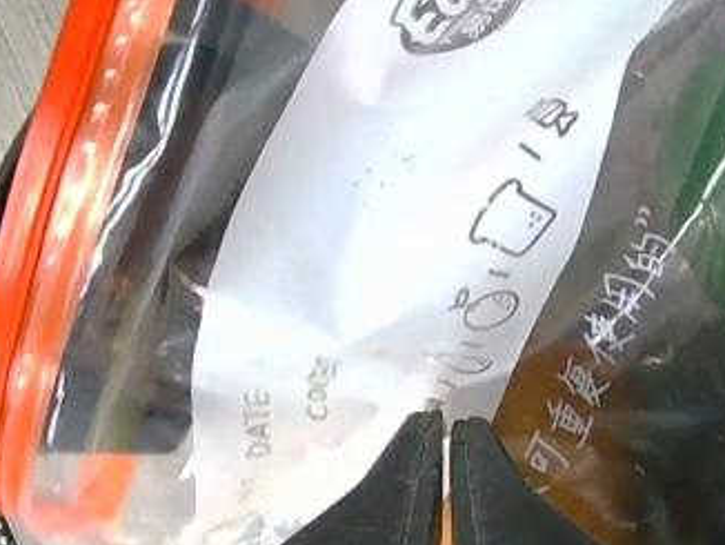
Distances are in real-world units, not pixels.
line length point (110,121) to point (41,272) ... 24 mm.
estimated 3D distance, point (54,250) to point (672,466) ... 97 mm.
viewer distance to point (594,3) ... 116 mm.
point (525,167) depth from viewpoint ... 119 mm.
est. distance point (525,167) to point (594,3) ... 23 mm.
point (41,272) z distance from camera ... 131 mm.
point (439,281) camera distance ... 127 mm.
